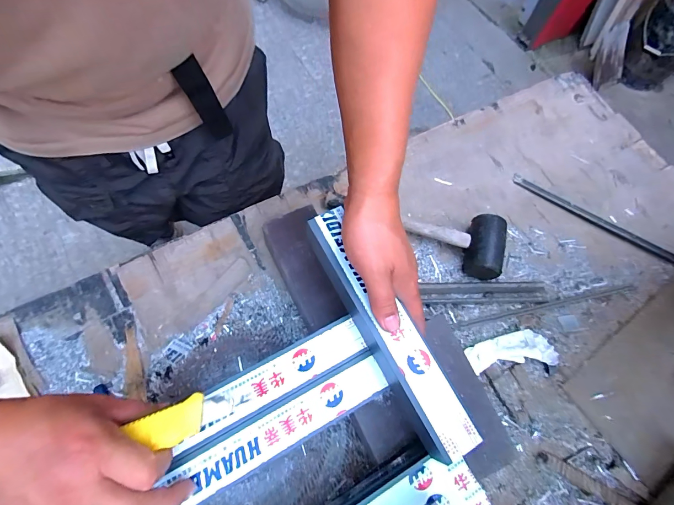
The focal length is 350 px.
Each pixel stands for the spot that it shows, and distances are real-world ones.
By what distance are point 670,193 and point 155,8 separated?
0.89 metres

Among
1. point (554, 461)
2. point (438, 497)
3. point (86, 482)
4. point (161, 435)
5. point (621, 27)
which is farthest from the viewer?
point (621, 27)

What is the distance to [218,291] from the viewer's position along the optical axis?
0.54 m

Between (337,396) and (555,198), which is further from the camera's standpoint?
(555,198)

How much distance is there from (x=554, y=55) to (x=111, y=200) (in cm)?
195.2

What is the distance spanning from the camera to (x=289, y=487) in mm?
469

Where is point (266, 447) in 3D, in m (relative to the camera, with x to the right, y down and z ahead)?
(-0.067, 0.187, 0.339)

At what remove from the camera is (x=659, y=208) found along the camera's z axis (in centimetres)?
67.0

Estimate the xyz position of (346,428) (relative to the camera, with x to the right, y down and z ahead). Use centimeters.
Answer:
(1.3, 25.1, 50.6)

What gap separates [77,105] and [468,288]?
1.926 feet

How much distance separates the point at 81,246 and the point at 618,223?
152.9 centimetres

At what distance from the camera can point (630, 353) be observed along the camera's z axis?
0.57 m

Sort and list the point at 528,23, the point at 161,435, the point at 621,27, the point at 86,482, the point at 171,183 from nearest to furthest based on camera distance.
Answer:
1. the point at 86,482
2. the point at 161,435
3. the point at 171,183
4. the point at 621,27
5. the point at 528,23

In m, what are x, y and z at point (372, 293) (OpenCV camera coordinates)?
(0.033, 0.039, 0.337)

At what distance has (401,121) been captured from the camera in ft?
1.09

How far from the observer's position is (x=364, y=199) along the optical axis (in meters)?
0.33

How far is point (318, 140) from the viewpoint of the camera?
4.953 feet

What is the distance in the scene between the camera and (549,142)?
2.304 feet

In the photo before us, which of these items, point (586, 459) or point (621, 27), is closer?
point (586, 459)

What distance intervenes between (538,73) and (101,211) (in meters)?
1.88

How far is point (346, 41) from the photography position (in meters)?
0.32

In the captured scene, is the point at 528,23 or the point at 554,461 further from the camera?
the point at 528,23

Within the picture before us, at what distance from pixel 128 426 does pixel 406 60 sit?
1.314ft
